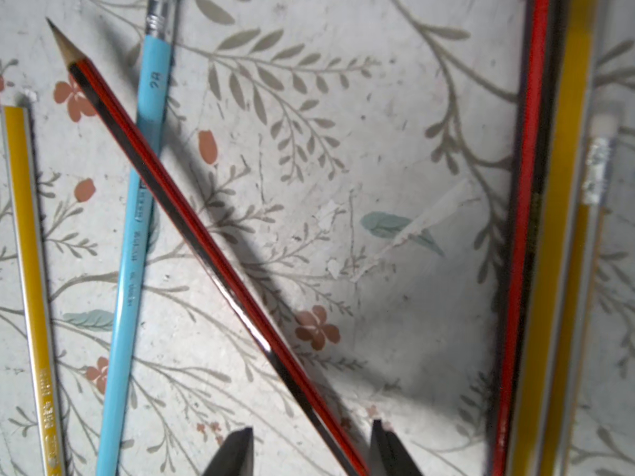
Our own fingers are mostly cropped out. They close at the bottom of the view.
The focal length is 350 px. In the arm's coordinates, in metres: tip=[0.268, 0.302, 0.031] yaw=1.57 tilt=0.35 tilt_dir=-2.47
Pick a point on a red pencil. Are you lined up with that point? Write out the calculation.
Red pencil: pixel (156, 178)
Going straight down, the gripper lands at: (331, 405)
Gap right in the image ≈ -0.051 m
Gap up in the image ≈ 0.066 m
Image right, in the arm's axes = (cos(yaw), sin(yaw)) = (cos(1.57), sin(1.57)) = (0.001, 1.000)
Image up, in the arm's axes = (-sin(yaw), cos(yaw)) = (-1.000, 0.001)
Move = gap right * image right + gap up * image up = -0.051 * (0.001, 1.000) + 0.066 * (-1.000, 0.001) = (-0.066, -0.051) m
Target = tip + move = (0.268, 0.302) + (-0.066, -0.051) = (0.202, 0.251) m
Length of the move = sqrt((-0.066)^2 + (-0.051)^2) = 0.083 m
Lined up (within 0.02 m)? 0.083 >= 0.02, so no
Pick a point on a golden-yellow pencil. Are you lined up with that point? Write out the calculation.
Golden-yellow pencil: pixel (16, 115)
Going straight down, the gripper lands at: (331, 405)
Gap right in the image ≈ -0.105 m
Gap up in the image ≈ 0.085 m
Image right, in the arm's axes = (cos(yaw), sin(yaw)) = (cos(1.57), sin(1.57)) = (0.001, 1.000)
Image up, in the arm's axes = (-sin(yaw), cos(yaw)) = (-1.000, 0.001)
Move = gap right * image right + gap up * image up = -0.105 * (0.001, 1.000) + 0.085 * (-1.000, 0.001) = (-0.085, -0.105) m
Target = tip + move = (0.268, 0.302) + (-0.085, -0.105) = (0.183, 0.197) m
Length of the move = sqrt((-0.085)^2 + (-0.105)^2) = 0.135 m
Lined up (within 0.02 m)? 0.135 >= 0.02, so no
